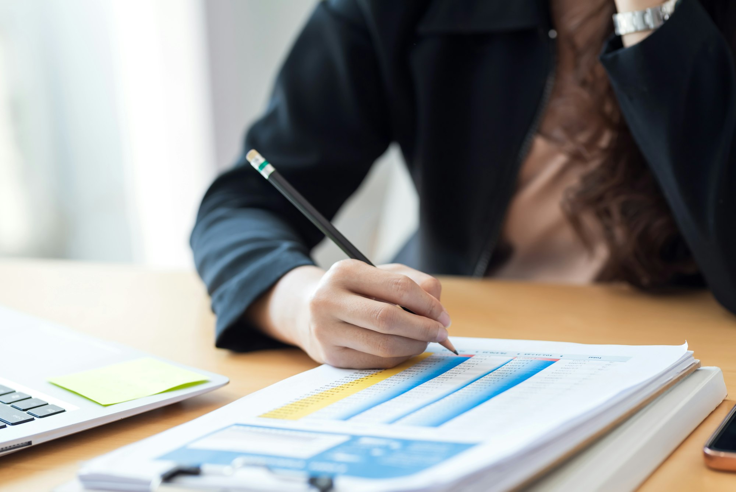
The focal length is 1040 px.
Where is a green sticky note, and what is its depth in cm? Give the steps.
Position in the image: (128, 381)
Edges: (48, 381), (204, 376)
Size in pixels = √((204 - 48)² + (381 - 376)²) = 156 px
Real size ≈ 9.0 cm
Depth = focal length · real size / size in pixels = 1040 · 9.0 / 156 = 60.0 cm
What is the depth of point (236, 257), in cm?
75.4
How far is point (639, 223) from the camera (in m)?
0.87
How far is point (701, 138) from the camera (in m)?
0.77
